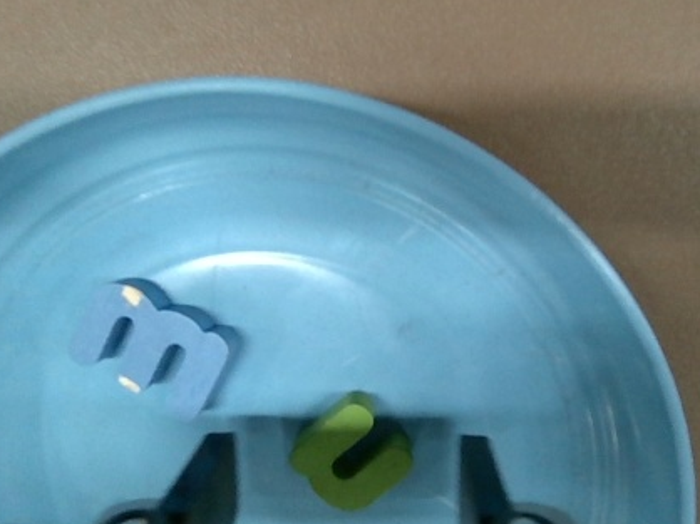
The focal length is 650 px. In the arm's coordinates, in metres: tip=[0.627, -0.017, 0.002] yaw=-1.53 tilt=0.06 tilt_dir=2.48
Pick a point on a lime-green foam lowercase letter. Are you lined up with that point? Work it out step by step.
Lime-green foam lowercase letter: pixel (352, 452)
Where the gripper would land: (344, 490)
Error right in the picture ≈ 0.002 m
Error up in the picture ≈ 0.010 m
Picture right, in the arm's axes = (cos(yaw), sin(yaw)) = (cos(-1.53), sin(-1.53)) = (0.041, -0.999)
Picture up, in the arm's axes = (-sin(yaw), cos(yaw)) = (0.999, 0.041)
Move = error right * picture right + error up * picture up = 0.002 * (0.041, -0.999) + 0.010 * (0.999, 0.041) = (0.010, -0.002) m
Goal = tip + move = (0.627, -0.017) + (0.010, -0.002) = (0.637, -0.019) m
Distance to move = sqrt(0.010^2 + (-0.002)^2) = 0.010 m
Lined up (within 0.02 m)? 0.010 < 0.02, so yes
